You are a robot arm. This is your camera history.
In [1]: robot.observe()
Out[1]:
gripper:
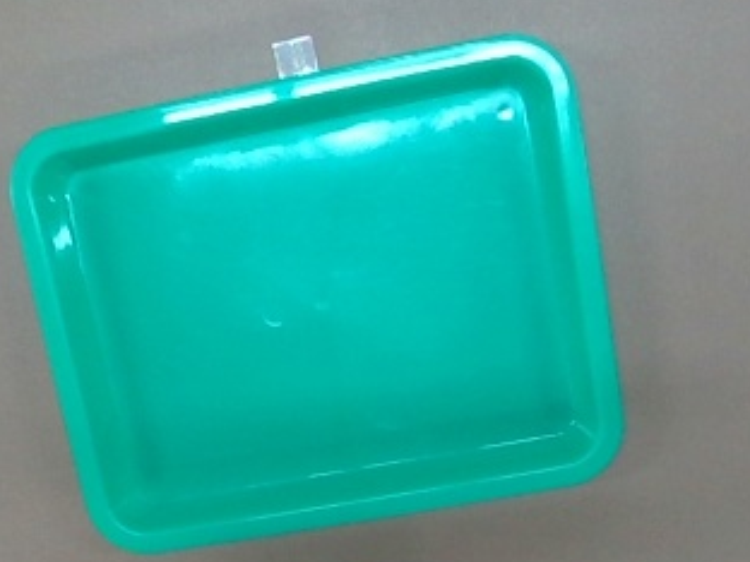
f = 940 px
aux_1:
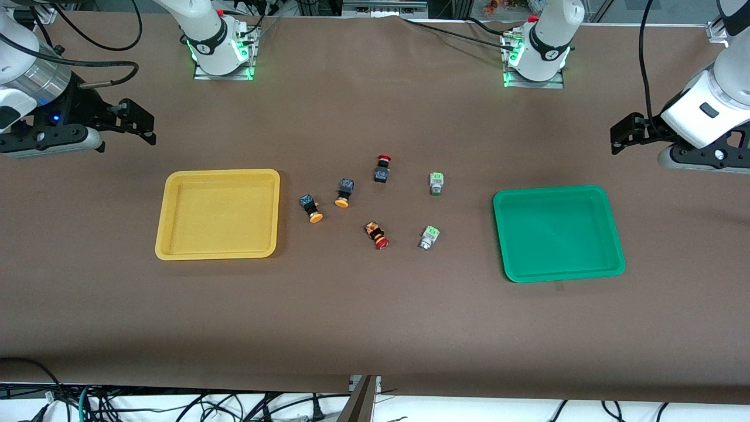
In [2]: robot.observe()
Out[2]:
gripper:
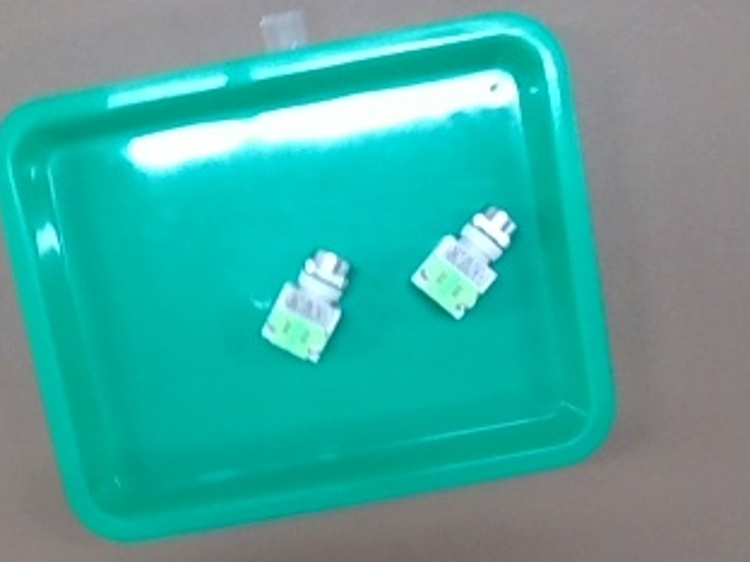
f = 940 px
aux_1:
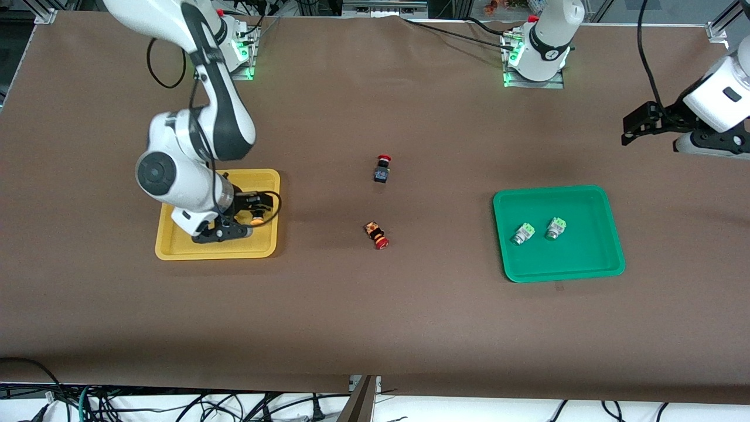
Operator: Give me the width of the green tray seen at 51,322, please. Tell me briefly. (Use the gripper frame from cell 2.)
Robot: My estimate is 330 mm.
